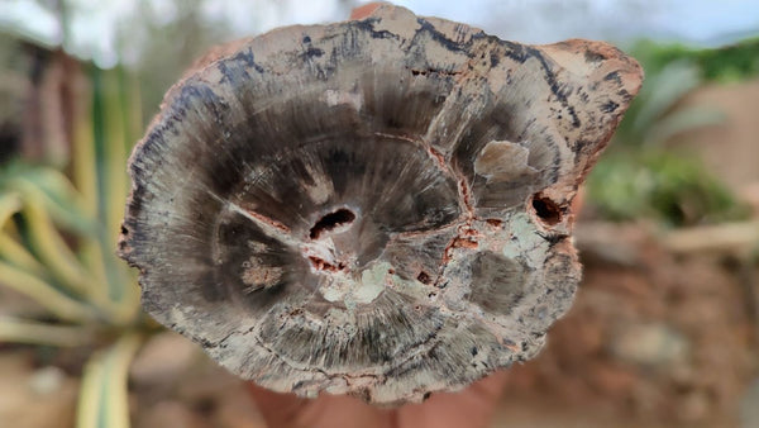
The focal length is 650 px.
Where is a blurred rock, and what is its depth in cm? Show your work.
Position in the image: (650, 346)
Endpoints: (611, 342), (688, 350)
Size in pixels = sqrt((688 - 611)^2 + (350 - 342)^2) = 77 px
Actual size ≈ 12.0 cm
Depth = focal length * actual size / size in pixels = 650 * 12.0 / 77 = 101.3 cm
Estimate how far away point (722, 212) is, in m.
1.25
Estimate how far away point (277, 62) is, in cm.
39.4
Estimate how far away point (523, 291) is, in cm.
42.7
